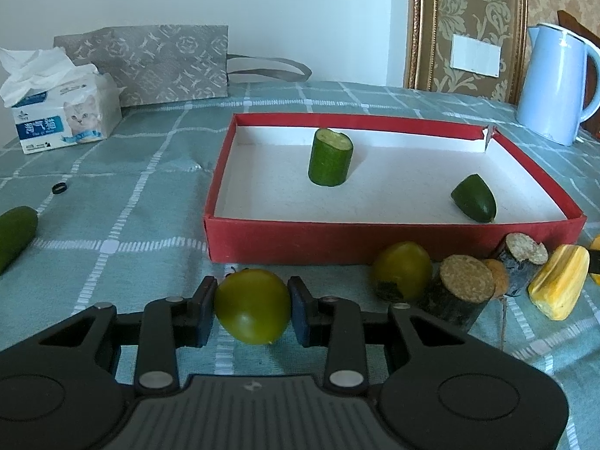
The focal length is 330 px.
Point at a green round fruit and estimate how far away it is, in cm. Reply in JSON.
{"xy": [253, 307], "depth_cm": 12.6}
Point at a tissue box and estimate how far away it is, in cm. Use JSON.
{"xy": [60, 119], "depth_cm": 34.5}
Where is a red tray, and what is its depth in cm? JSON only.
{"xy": [342, 250], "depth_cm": 18.1}
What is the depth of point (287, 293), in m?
0.13
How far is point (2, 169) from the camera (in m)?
0.32
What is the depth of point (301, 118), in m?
0.33
